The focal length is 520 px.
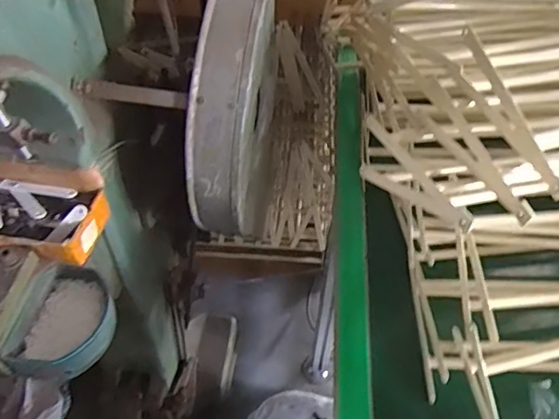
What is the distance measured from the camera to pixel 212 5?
2.265ft

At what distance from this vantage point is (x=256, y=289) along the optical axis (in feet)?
5.612

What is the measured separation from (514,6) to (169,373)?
43.01 inches

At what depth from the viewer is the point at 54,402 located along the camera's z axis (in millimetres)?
1302

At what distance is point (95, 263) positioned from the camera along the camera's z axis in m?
0.827

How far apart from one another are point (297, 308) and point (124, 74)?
1043mm

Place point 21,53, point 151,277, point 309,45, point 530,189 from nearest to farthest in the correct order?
1. point 21,53
2. point 530,189
3. point 151,277
4. point 309,45

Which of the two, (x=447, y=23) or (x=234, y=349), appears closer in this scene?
(x=447, y=23)

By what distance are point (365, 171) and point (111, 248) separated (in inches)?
16.53

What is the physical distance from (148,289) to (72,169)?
0.382 meters

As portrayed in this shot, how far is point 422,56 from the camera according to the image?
81.6 cm

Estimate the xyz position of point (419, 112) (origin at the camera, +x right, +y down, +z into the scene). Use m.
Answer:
(0.199, -0.139, 0.733)

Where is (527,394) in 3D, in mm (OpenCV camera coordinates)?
(331, 248, 683)

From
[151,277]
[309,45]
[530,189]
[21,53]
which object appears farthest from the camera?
[309,45]

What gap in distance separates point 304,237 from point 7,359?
3.722 feet

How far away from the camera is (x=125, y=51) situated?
1.153 metres

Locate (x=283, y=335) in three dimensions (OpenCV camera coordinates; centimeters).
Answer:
(1.2, 39.0, 160.1)

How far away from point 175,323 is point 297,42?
718 mm

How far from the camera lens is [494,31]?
2.846 ft

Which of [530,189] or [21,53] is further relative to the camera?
[530,189]

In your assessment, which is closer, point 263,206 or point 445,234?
point 445,234

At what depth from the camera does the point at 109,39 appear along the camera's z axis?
0.716 metres

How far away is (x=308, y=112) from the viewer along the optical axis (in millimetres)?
1369
